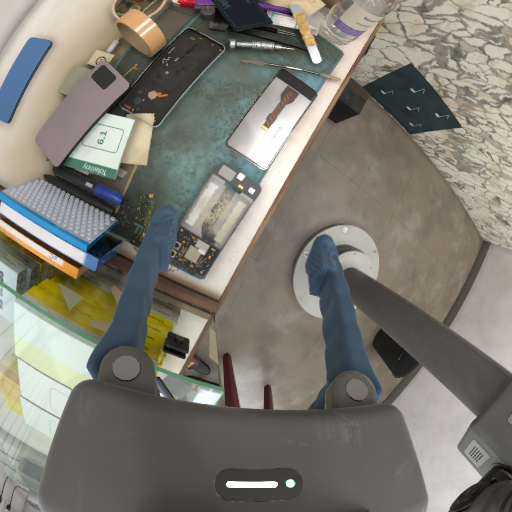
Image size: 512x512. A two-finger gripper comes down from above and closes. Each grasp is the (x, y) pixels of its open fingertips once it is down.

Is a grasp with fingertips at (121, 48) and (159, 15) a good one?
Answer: Yes

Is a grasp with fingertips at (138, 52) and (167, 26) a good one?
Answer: Yes

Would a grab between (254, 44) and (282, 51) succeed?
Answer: No

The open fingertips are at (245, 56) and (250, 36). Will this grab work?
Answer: No

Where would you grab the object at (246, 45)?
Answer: [[257, 39], [258, 56]]

